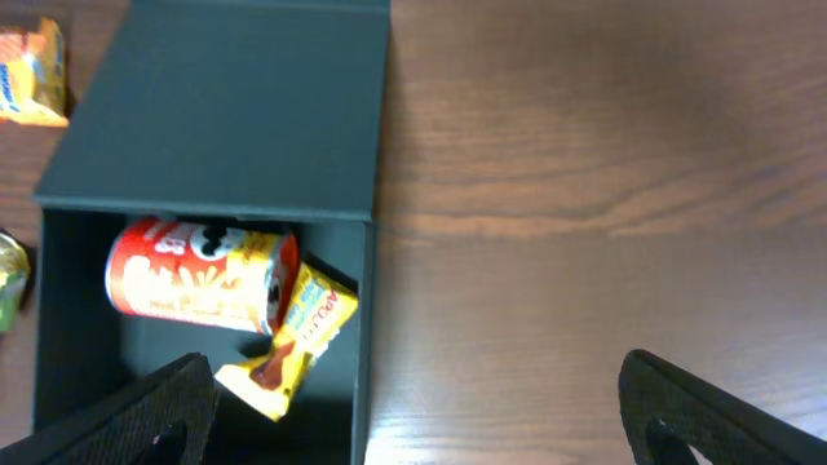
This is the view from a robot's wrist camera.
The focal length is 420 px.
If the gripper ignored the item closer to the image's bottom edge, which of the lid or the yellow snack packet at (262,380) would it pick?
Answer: the lid
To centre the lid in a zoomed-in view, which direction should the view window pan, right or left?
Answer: left
